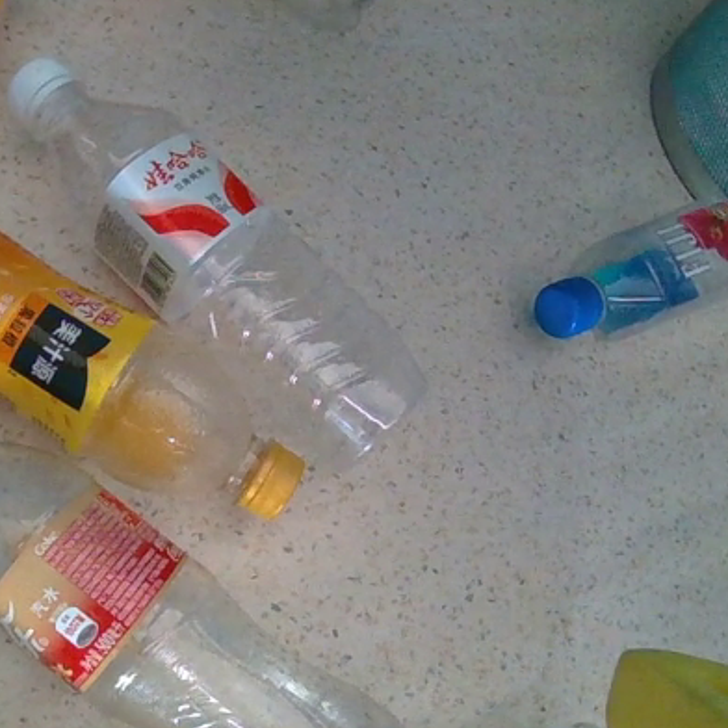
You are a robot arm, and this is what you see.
[request] In the approach direction, what's the distance between the fingertips and the orange juice bottle near [19, 329]? Use centimetres.
[reply] 18 centimeters
[request] The gripper must shift which way to line up with the small blue-capped bottle near [650, 285], left or right?
[reply] right
[request] I want to know how far the small blue-capped bottle near [650, 285] is from the camera. Use centimetres.
[reply] 38 centimeters
[request] Align with the orange juice bottle near [19, 329]: left or right?
[reply] left
